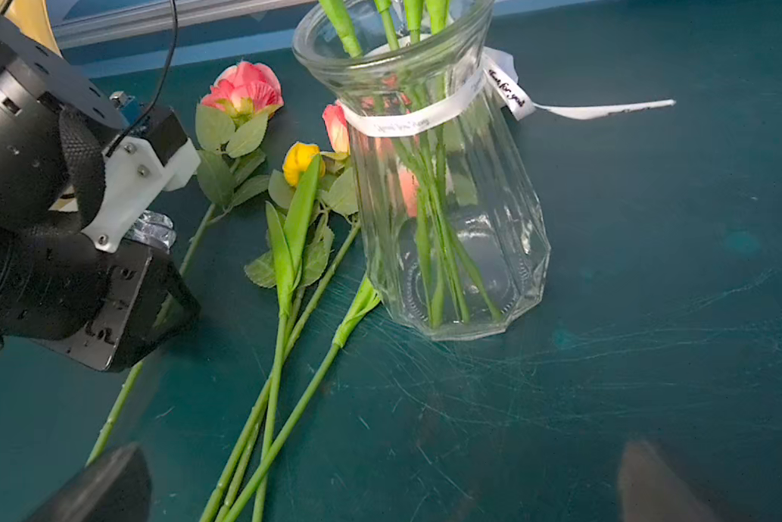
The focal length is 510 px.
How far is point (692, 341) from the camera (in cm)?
26.9
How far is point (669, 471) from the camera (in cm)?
8.3
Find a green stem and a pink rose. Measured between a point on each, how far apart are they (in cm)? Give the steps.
Green stem: at (279, 357), depth ≈ 33.2 cm
Pink rose: at (244, 95), depth ≈ 52.8 cm
Offset in the image plane ≈ 20.8 cm
Depth offset = 52.8 - 33.2 = 19.6 cm
Total distance = sqrt(offset in the image plane^2 + depth offset^2) = sqrt(20.8^2 + 19.6^2) = 28.6 cm
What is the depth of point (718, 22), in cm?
45.4
